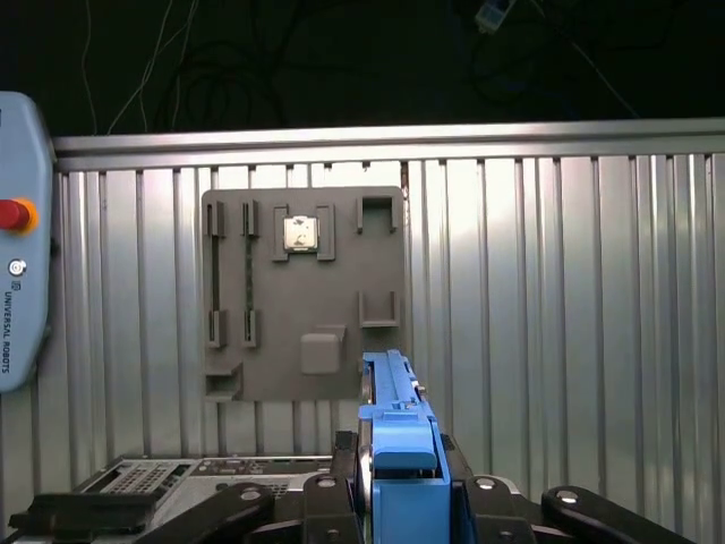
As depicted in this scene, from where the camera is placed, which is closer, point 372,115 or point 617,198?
point 617,198

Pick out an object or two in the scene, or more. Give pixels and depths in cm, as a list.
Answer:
- disk (400, 448): 12.0 cm
- teach pendant (18, 248): 43.5 cm

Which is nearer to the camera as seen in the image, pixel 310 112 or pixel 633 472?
pixel 633 472

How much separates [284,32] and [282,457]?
1263 mm

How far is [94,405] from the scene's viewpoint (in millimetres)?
472

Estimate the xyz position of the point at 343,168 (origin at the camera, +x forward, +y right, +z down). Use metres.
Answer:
(0.470, -0.020, -0.115)

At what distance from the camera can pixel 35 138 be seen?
1.430ft

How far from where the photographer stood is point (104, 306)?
47.2cm

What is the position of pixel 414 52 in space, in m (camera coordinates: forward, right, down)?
(1.313, 0.152, -0.664)

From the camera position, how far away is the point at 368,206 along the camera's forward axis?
1.510 ft

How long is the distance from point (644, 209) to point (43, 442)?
26.93 inches

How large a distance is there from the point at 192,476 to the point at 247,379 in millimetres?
102

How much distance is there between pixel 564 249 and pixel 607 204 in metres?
0.07

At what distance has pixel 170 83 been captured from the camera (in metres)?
1.33

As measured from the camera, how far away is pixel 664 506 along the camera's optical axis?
1.534 feet

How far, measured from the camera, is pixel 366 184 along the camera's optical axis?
1.543 ft

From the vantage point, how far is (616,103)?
1317 millimetres
